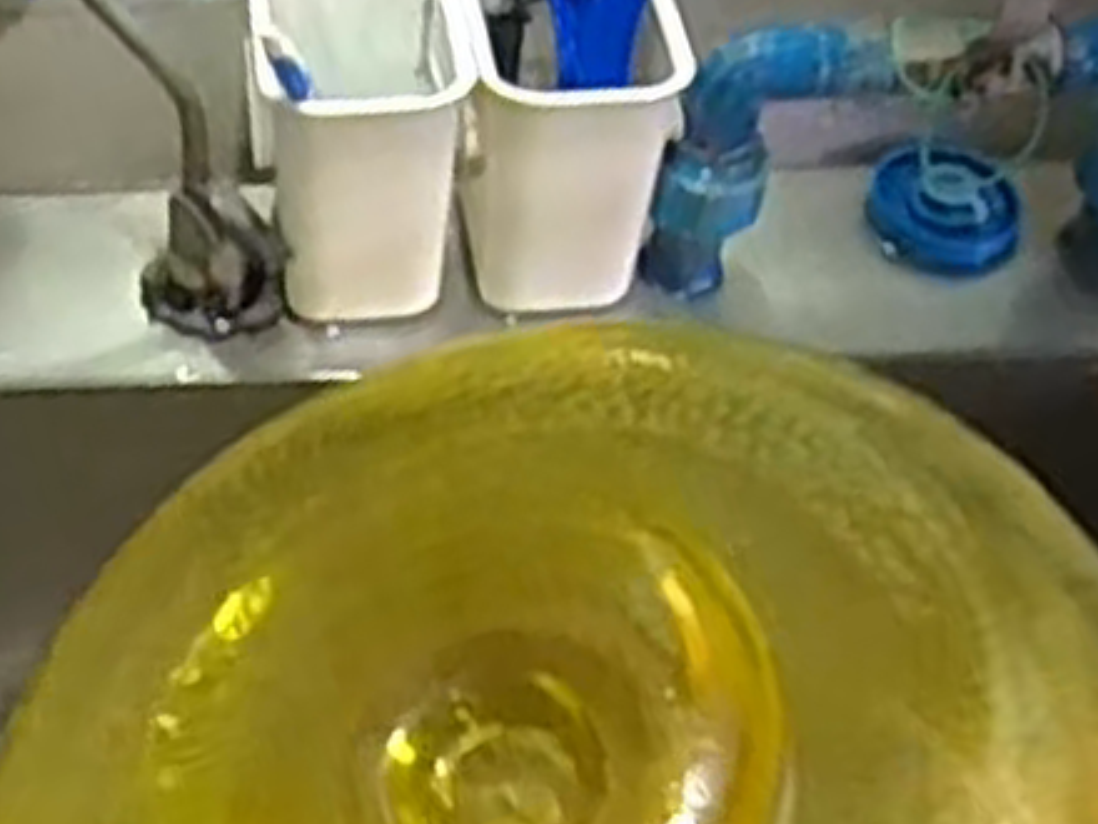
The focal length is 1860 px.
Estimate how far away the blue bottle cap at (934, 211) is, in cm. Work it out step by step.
Opposite edges: (864, 211), (1022, 211)
True size ≈ 6.1 cm
Size in the image = 1022 - 864 = 158 px
Distance from the camera = focal length × true size / size in the image = 1860 × 6.1 / 158 = 71.8 cm
